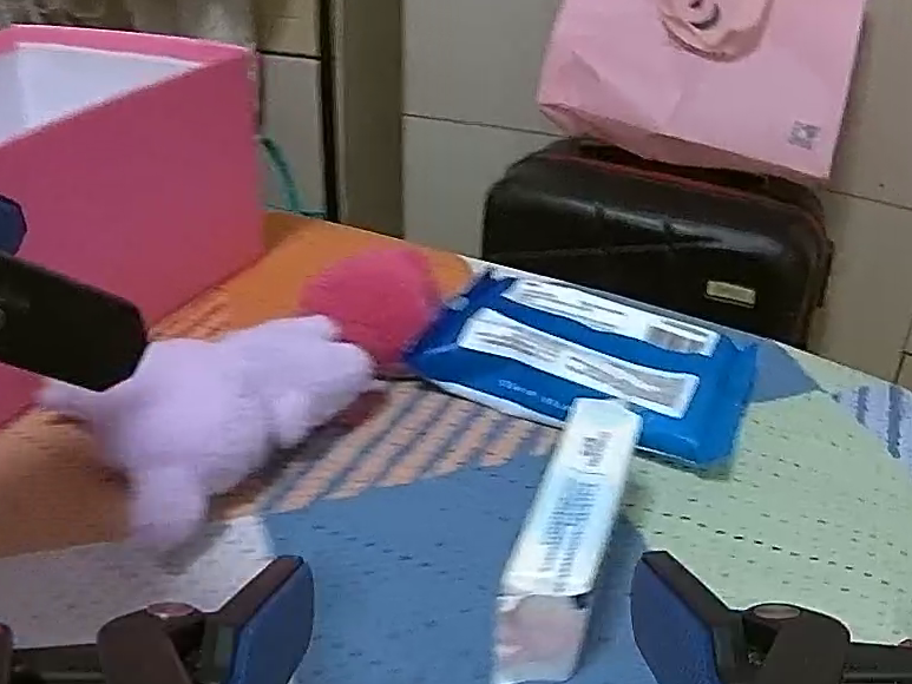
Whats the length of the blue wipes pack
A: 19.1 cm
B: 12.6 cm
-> B: 12.6 cm
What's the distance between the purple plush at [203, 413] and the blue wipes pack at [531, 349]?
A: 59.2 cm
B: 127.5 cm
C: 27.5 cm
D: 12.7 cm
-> D: 12.7 cm
